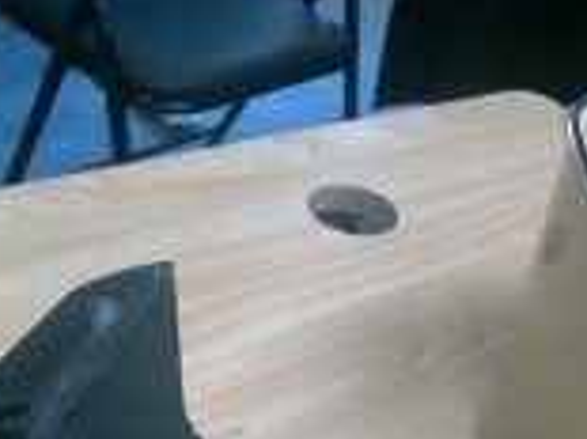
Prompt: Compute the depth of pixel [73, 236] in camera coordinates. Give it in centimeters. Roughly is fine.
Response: 40 centimeters

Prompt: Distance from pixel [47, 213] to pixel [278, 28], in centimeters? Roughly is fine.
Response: 76 centimeters

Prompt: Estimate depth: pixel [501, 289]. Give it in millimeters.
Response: 408 millimeters

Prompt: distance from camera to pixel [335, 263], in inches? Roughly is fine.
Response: 16 inches

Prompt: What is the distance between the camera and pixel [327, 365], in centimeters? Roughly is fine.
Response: 35 centimeters

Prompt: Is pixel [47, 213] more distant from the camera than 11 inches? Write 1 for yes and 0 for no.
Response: 1

